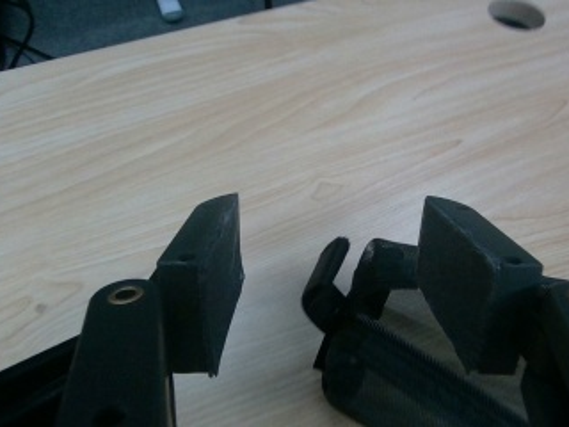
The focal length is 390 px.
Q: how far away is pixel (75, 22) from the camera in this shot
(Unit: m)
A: 1.327
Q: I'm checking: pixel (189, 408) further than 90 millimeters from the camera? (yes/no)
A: Yes.
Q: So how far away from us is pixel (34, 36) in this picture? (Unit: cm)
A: 129.2
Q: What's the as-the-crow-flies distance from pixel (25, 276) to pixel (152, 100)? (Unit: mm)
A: 141
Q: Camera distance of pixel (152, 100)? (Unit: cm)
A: 27.8
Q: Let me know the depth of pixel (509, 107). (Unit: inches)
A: 10.8
